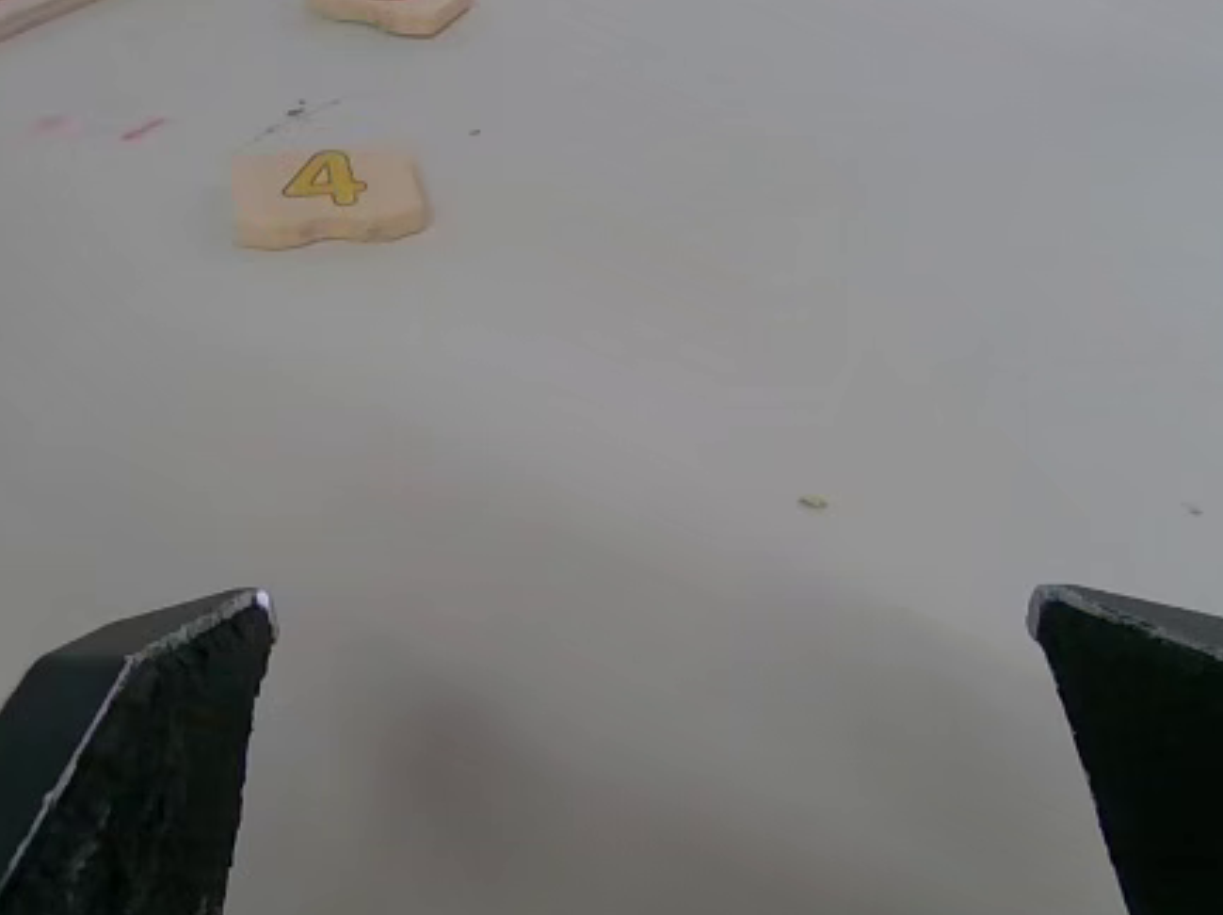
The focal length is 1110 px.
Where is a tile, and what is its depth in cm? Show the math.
Position in the image: (300, 196)
Edges: (236, 202), (422, 190)
Size in the image = √((422 − 236)² + (202 − 190)²) = 186 px
Real size ≈ 3.5 cm
Depth = focal length × real size ÷ size in the image = 1110 × 3.5 ÷ 186 = 20.9 cm
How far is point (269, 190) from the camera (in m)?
0.210
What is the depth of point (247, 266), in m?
0.199
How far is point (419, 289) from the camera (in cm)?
19.7
